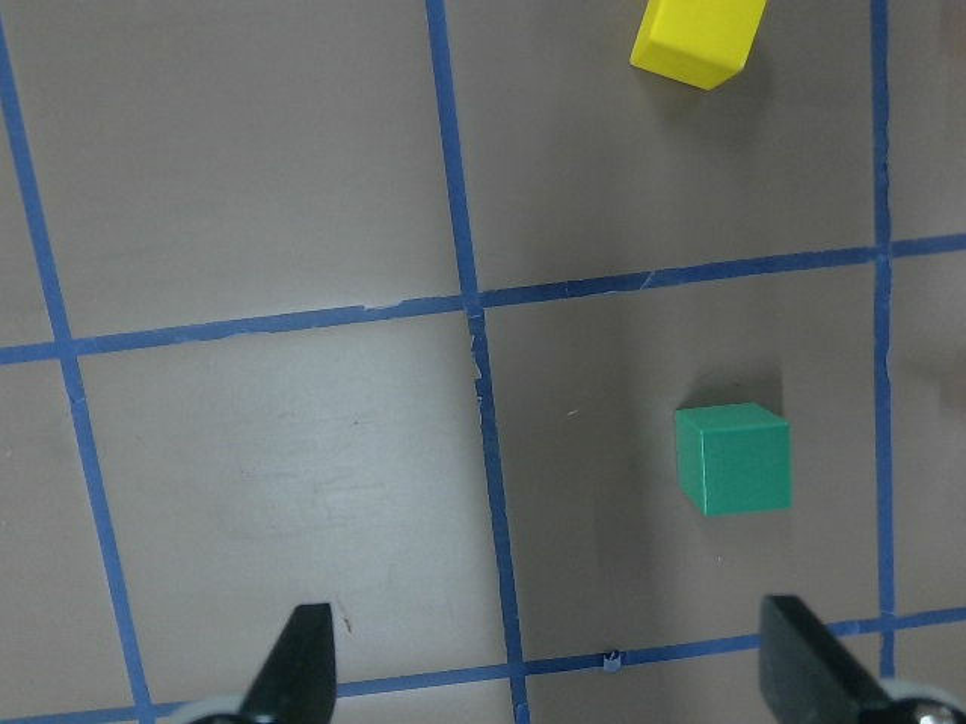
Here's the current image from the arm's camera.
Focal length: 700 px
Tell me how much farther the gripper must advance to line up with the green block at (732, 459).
8.6 inches in the pointing direction.
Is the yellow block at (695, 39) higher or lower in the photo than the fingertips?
The yellow block at (695, 39) is higher in the photo.
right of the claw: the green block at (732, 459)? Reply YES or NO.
YES
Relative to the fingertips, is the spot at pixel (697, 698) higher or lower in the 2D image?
In the 2D image, the spot at pixel (697, 698) appears lower than the fingertips.
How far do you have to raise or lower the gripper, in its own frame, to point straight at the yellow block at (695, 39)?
Go 7.6 inches up.
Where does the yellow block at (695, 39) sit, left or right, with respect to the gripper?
Going by the photo, right.
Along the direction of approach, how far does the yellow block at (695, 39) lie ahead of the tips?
Roughly 8.1 inches ahead of the tips.
